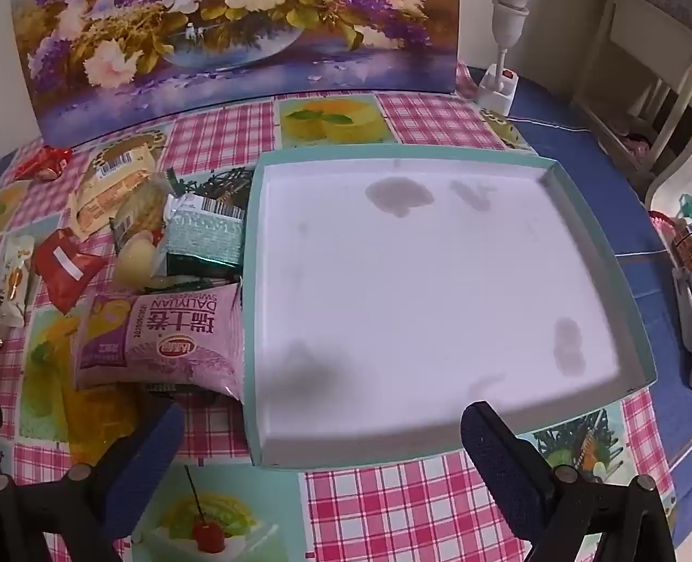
Looking at this photo, what's the depth of the tabletop located at (368, 518)? Roughly is fine.
Answer:
15 centimetres.
Estimate how far the tabletop located at (368, 518) lies from the surface at (328, 295) in the physical scene. Roughly is fine.
Answer:
14 centimetres.
For this photo, is the surface at (60, 295) or the surface at (83, 115) closer to the camera?
Answer:
The surface at (60, 295).
In this image, is the surface at (553, 375) over 40 centimetres away from the camera? Return a boolean.
Answer:
False
Could you estimate how far the surface at (579, 346) is from the camera? Roughly is fine.
Answer:
21 centimetres.
I'd like the distance from the camera to the surface at (328, 295). Roughly is fine.
Answer:
22 centimetres.
what's the real distance the surface at (60, 295) to the surface at (75, 462)
Roughly is fine.
Answer:
14 centimetres.
Find the distance between the surface at (538, 152) and the camera. Roughly is fine.
Answer:
33 centimetres.
